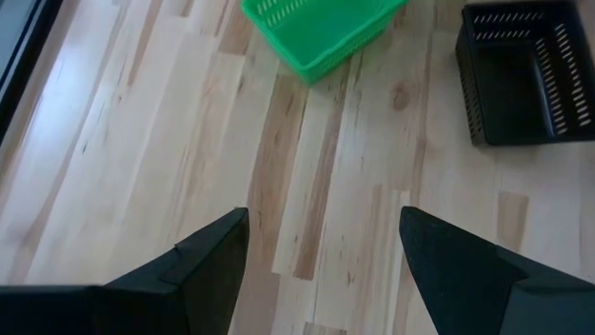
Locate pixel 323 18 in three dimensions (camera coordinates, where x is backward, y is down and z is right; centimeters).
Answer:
(-39.4, -19.1, 3.3)

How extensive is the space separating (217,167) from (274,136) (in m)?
0.076

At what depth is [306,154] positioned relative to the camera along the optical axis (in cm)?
35.6

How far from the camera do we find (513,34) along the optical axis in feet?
1.196

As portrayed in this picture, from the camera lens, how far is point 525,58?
36.5cm

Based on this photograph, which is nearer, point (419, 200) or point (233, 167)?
point (419, 200)

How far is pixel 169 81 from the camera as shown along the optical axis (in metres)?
0.390

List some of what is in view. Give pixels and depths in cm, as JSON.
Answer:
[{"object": "black basket", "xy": [527, 76], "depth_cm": 35.9}, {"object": "tilted green basket", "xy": [318, 23], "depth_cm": 39.3}]

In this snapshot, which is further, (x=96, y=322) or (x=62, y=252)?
(x=62, y=252)

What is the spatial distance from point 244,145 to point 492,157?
0.282m

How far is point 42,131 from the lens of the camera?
385 millimetres

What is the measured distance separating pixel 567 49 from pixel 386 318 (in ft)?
1.137

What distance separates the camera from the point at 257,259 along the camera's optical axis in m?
0.331

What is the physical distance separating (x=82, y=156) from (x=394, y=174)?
372mm

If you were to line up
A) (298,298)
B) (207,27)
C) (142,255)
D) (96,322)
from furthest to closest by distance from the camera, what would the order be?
(207,27), (142,255), (298,298), (96,322)

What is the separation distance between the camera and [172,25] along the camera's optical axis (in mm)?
410

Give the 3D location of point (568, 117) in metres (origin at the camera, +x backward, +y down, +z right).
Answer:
(-0.322, -0.053, 0.289)

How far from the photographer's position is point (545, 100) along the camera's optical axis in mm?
348
